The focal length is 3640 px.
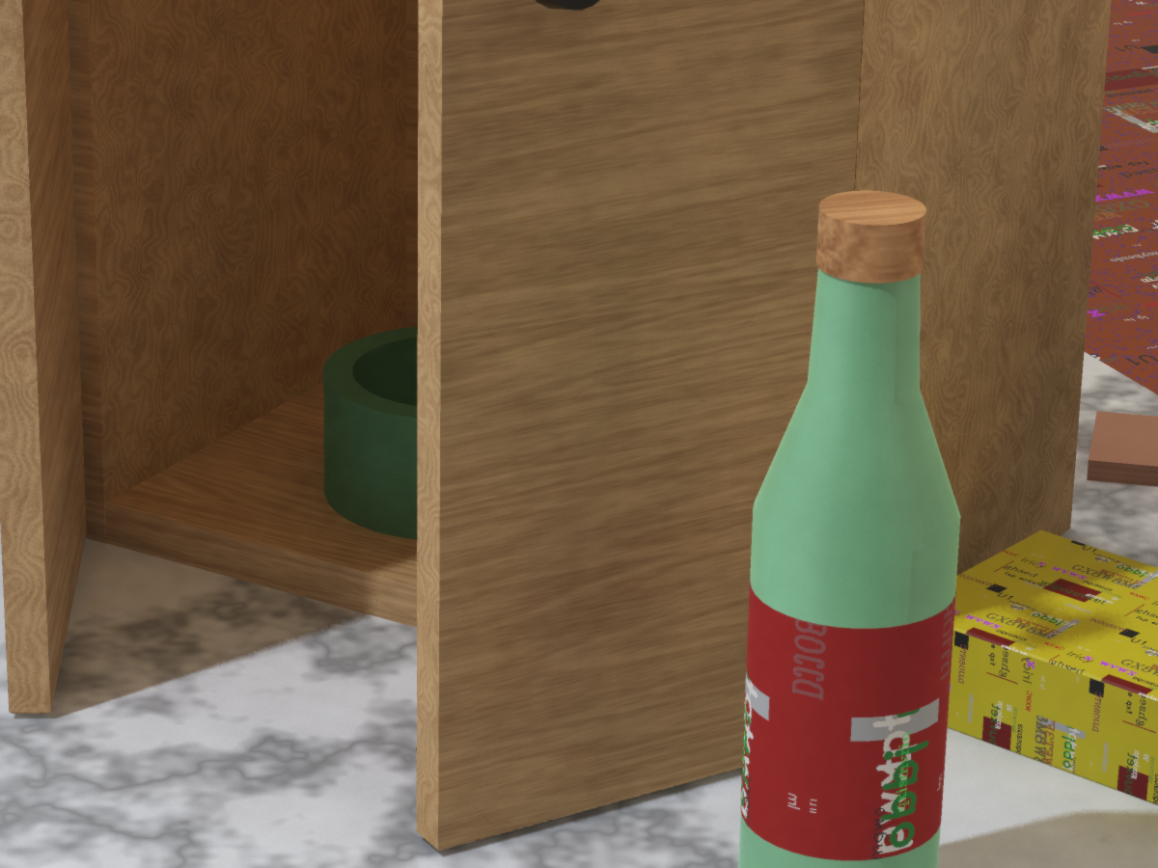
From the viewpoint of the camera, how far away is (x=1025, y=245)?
1.28 m

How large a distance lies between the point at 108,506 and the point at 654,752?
0.28 m

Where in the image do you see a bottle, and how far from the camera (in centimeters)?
[853,575], 102.7 centimeters

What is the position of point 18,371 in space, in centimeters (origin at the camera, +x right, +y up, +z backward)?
(-18.1, 2.0, -117.5)

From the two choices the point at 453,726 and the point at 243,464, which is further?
the point at 243,464

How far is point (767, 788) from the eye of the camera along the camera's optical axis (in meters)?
1.06

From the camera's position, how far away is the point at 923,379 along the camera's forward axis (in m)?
1.23

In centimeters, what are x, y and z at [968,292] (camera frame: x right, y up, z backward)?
(13.4, 4.9, -124.8)

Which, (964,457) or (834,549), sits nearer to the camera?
(834,549)

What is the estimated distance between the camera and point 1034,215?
1287 mm

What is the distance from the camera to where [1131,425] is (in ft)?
4.80

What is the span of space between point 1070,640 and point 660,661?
0.476 feet

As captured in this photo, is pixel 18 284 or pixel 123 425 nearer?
pixel 18 284

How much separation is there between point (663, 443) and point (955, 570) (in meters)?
0.12

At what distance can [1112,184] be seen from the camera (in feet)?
15.74

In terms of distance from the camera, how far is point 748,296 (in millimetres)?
1129

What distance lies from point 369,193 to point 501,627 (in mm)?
386

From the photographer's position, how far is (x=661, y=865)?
44.83 inches
